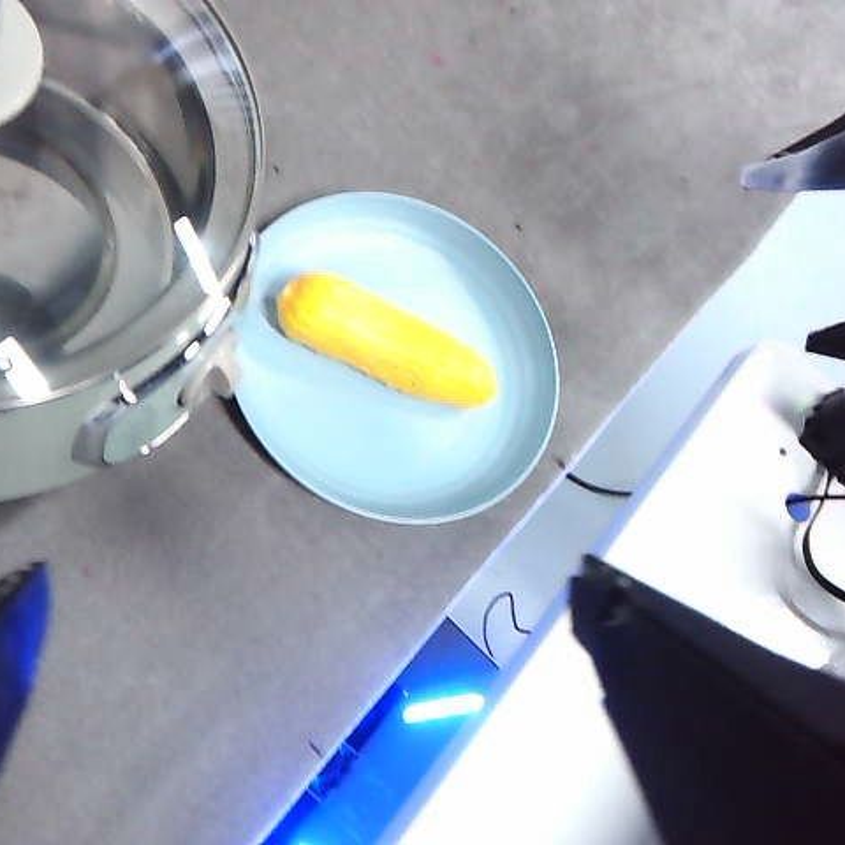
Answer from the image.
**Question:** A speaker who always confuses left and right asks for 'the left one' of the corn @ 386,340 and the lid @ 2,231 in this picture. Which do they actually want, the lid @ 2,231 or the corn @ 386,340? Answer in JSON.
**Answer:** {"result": "the corn"}

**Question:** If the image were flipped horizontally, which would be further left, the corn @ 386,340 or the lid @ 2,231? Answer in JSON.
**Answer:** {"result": "the corn"}

